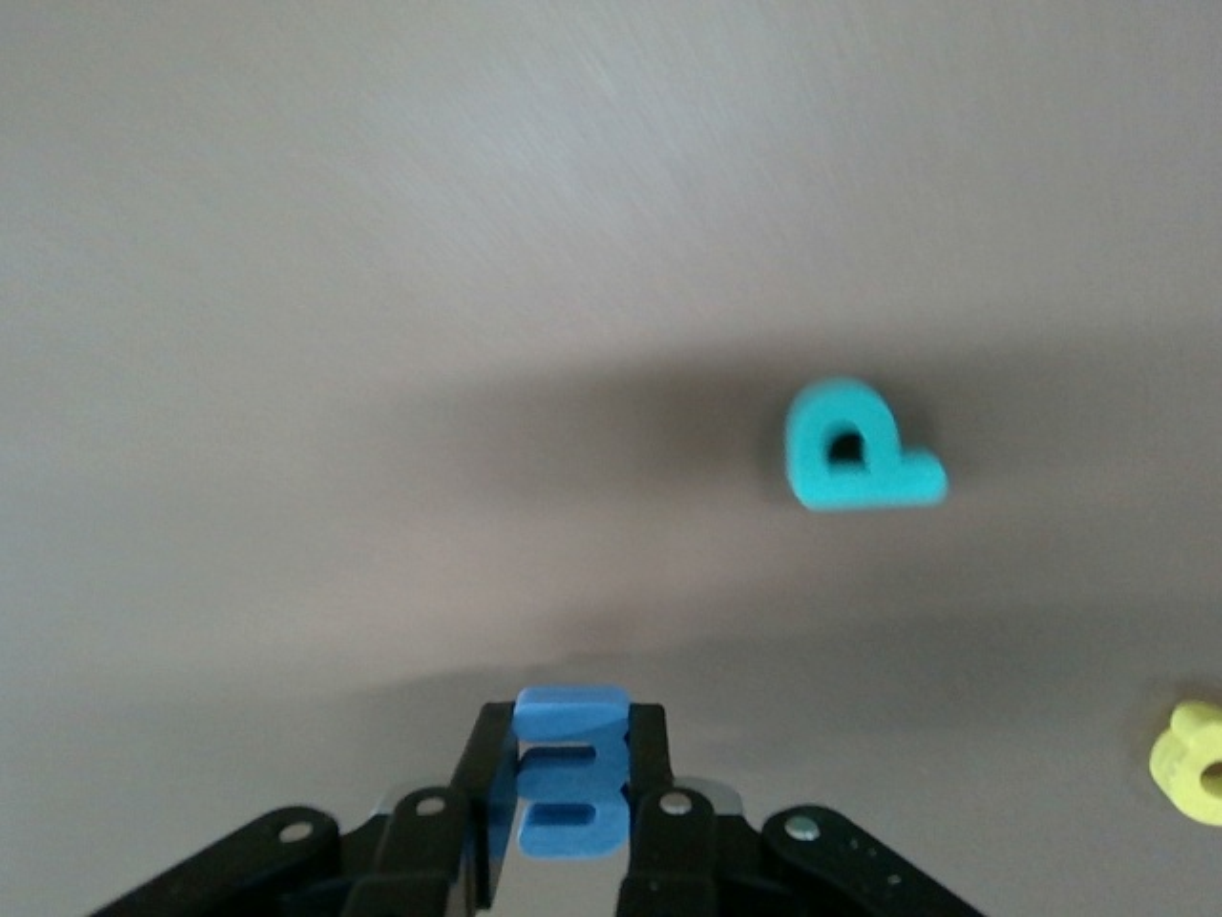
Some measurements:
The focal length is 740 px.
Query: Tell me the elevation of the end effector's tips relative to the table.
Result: The tips are 0.8 inches up.
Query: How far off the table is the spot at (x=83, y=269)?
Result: Its height is 0.0 inches.
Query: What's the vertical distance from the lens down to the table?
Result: It's 6.3 inches up.
